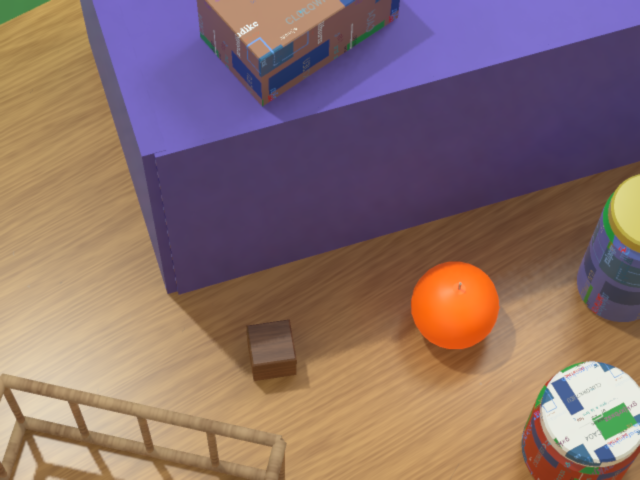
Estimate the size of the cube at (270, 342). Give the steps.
Real size ≈ 4.7 cm
Opposite edges: (267, 323), (276, 377)
Apparent size = sqrt((276 - 267)^2 + (377 - 323)^2) = 55 px
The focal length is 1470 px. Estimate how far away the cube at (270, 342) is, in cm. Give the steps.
Depth = focal length * real size / apparent size = 1470 * 4.7 / 55 = 125.6 cm
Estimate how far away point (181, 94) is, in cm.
106.3
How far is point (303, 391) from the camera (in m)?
1.22
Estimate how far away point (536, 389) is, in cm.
122.0
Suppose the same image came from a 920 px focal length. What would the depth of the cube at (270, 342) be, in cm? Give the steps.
Depth = focal length * real size / apparent size = 920 * 4.7 / 55 = 78.6 cm
